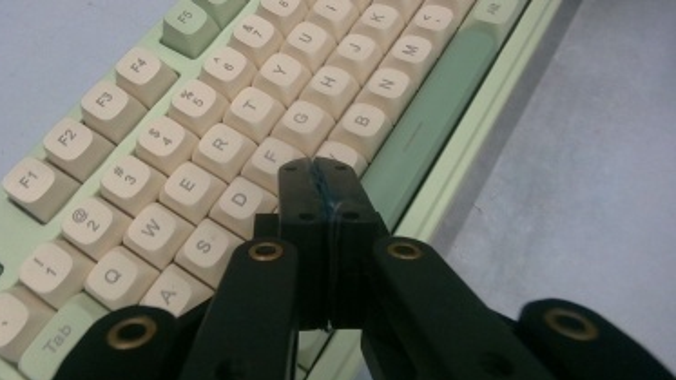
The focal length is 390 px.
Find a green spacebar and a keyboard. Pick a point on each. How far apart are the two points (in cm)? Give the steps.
Green spacebar: at (403, 163), depth ≈ 13.1 cm
Keyboard: at (258, 84), depth ≈ 14.9 cm
Offset across the image ≈ 6.0 cm
Depth offset = 14.9 - 13.1 = 1.8 cm
Total distance = sqrt(offset across the image^2 + depth offset^2) = sqrt(6.0^2 + 1.8^2) = 6.3 cm
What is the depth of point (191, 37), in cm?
15.5
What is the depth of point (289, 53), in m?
0.154
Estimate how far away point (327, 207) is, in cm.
9.2
